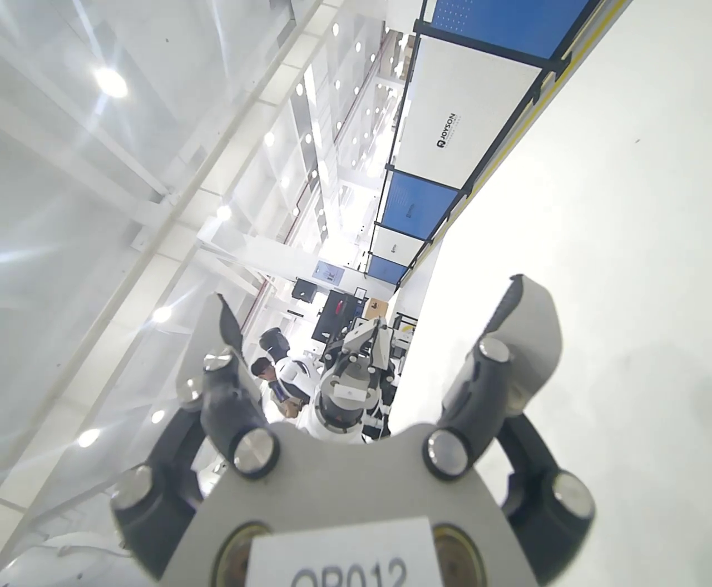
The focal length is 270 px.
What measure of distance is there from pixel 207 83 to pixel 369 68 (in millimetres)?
5611

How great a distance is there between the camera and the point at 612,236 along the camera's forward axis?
19.7 centimetres

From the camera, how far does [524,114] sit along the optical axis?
7.231ft

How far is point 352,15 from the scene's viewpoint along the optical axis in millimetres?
7846

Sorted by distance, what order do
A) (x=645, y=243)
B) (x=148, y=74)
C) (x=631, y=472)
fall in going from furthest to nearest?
(x=148, y=74) > (x=645, y=243) > (x=631, y=472)

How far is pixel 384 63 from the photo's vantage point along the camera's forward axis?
879.3 centimetres

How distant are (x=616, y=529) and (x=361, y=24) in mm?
11644

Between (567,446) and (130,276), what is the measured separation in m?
7.427

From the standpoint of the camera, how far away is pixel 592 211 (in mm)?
226

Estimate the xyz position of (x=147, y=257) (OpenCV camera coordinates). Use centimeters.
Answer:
(-494.1, -56.3, 572.7)

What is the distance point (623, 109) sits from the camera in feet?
0.754

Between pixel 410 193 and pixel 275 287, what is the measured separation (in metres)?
6.472

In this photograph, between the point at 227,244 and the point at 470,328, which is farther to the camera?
the point at 227,244

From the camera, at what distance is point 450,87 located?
2183mm

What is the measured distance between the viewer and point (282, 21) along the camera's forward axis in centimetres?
722.8

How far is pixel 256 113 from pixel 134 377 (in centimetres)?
733.4

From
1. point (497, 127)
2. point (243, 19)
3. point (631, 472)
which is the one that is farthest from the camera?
point (243, 19)

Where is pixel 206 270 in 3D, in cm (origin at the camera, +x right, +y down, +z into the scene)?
(-423.7, -30.2, 681.6)

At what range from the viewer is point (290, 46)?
7129 millimetres

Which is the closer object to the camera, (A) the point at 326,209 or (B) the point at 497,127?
(B) the point at 497,127

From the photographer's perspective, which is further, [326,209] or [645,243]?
[326,209]

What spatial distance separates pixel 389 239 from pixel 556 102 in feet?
14.019

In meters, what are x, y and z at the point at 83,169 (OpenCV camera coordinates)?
(-5.347, -2.149, 4.726)
